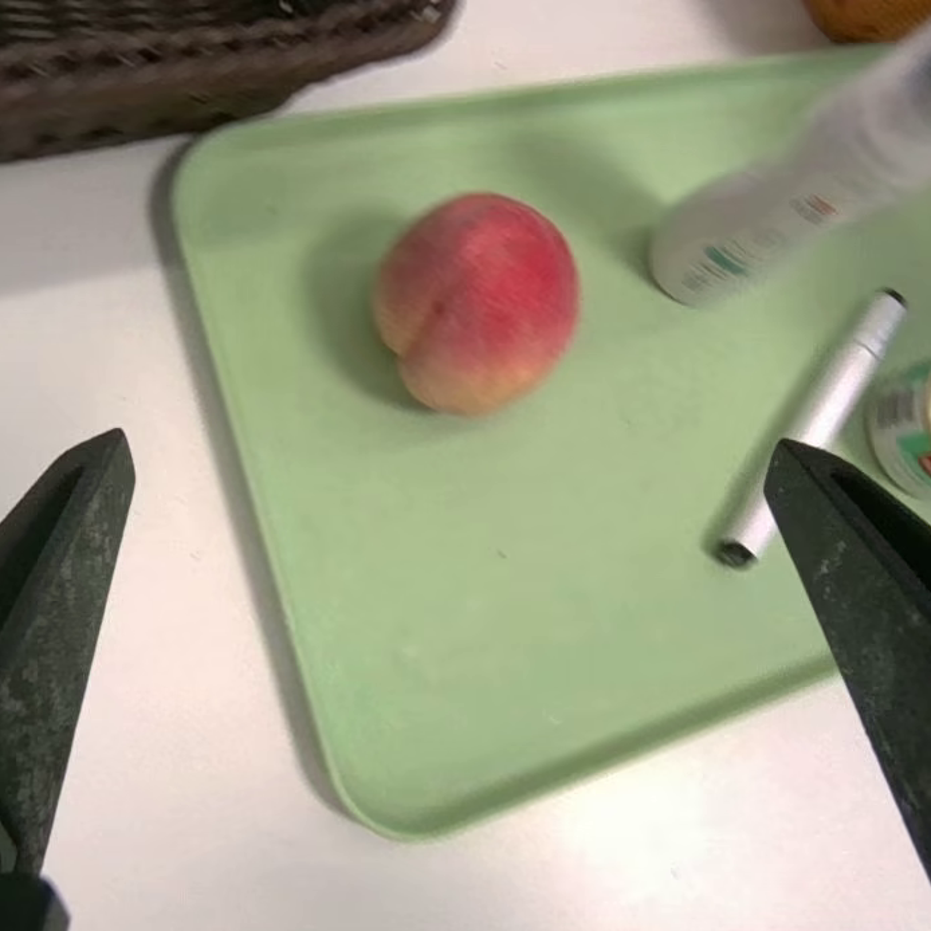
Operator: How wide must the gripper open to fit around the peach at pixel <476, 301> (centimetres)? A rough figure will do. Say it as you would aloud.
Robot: Seven centimetres
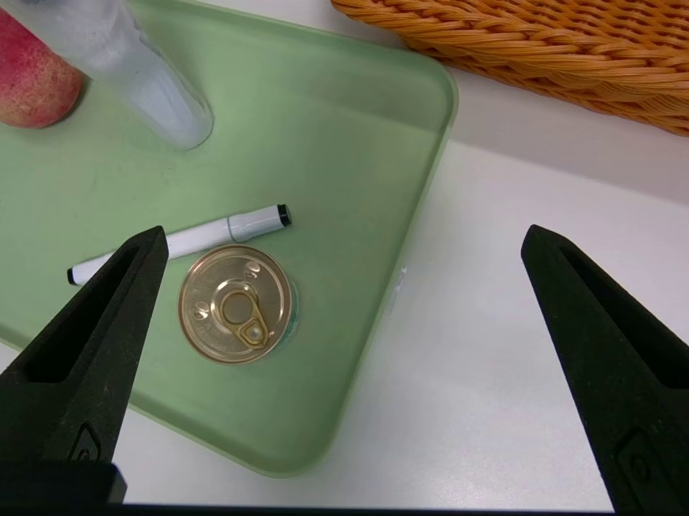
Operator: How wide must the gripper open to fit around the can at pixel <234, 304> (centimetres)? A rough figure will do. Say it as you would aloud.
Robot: Seven centimetres
